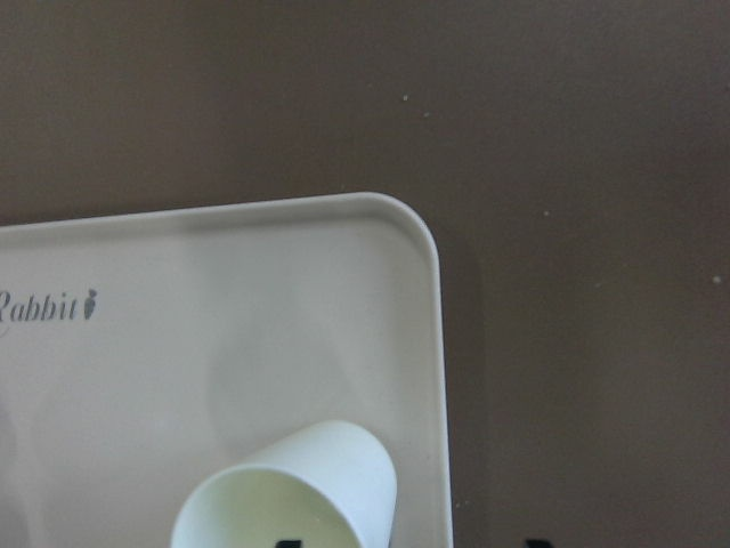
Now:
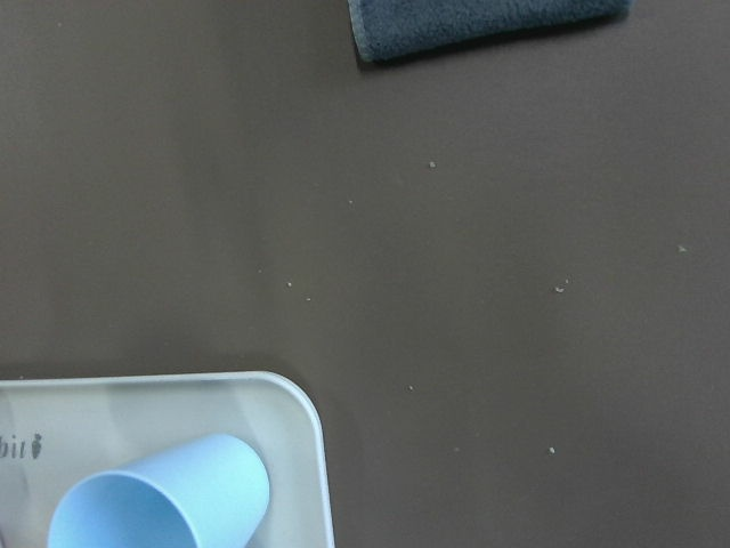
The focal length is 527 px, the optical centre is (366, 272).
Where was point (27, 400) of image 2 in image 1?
[83, 251]
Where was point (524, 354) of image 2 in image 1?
[685, 167]
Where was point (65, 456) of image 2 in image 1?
[123, 313]
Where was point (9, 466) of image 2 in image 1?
[57, 330]
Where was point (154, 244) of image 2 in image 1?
[244, 65]
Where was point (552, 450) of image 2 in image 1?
[716, 280]
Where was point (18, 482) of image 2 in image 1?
[65, 347]
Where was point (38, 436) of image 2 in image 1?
[92, 292]
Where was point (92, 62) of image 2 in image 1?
out of view
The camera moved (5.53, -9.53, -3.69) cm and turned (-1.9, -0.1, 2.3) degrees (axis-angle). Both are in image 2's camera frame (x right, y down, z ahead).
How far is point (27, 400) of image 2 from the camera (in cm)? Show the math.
In image 1: (83, 251)
Lens distortion: small
Without the rotation = (83, 251) rotated by (1.9, 0.1, -2.3) degrees = (83, 245)
Shift in y = 245 − 400 = -155 px
Pixels from centre = 245 − 272 = -27 px
Depth = (focal length × move down − pixels from centre × move ahead) / shift = (527 × (-9.53) − (-27) × (-3.69)) / (-155) = (-5022.31 − 99.63) / (-155) = -5121.94 / (-155) = 33.0 cm
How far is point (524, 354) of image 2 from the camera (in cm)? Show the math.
In image 1: (685, 167)
Lens distortion: small
Without the rotation = (685, 167) rotated by (1.9, 0.1, -2.3) degrees = (684, 136)
Shift in y = 136 − 354 = -218 px
Pixels from centre = 136 − 272 = -136 px
Depth = (focal length × move down − pixels from centre × move ahead) / shift = (527 × (-9.53) − (-136) × (-3.69)) / (-218) = (-5022.31 − 501.84) / (-218) = -5524.15 / (-218) = 25.3 cm
